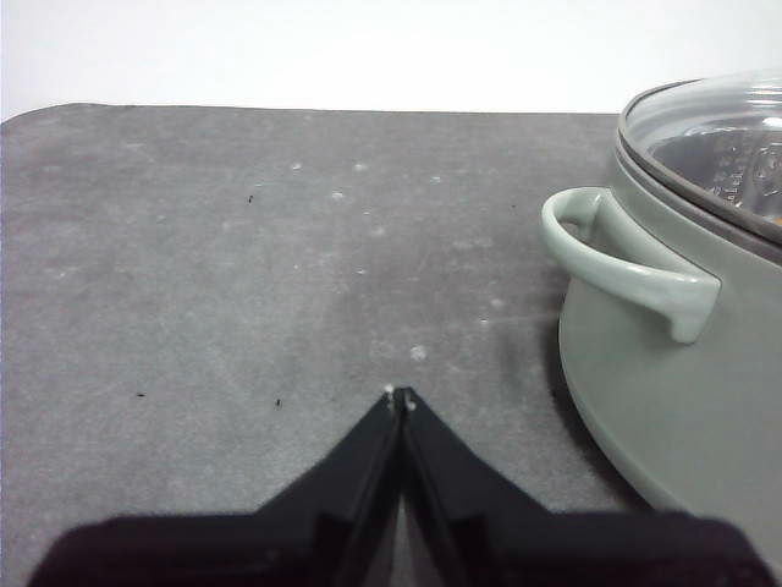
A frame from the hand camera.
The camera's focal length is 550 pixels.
the lid at (x=704, y=137) up/down from approach axis (gripper frame)	up by 5cm
fingertip plane to the lid at (x=704, y=137)	19cm
